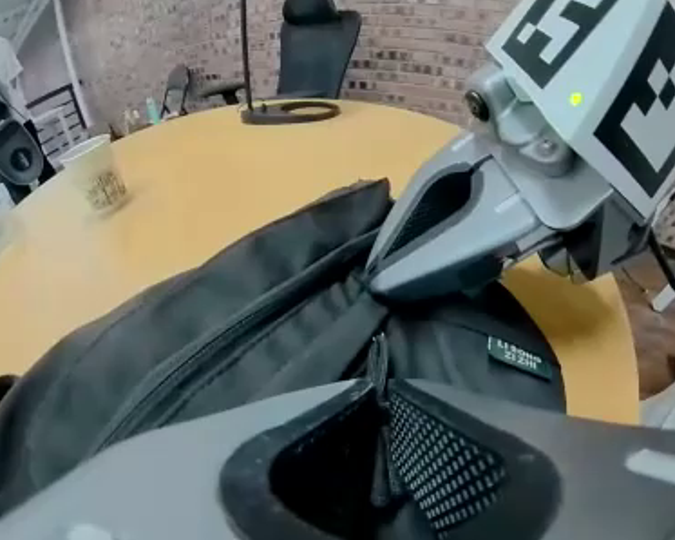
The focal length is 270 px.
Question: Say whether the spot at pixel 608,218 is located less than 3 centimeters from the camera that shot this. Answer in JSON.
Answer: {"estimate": false}

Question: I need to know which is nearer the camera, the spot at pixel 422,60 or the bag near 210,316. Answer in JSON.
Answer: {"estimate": "bag near 210,316"}

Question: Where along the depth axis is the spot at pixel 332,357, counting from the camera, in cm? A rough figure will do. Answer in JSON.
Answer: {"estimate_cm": 12}

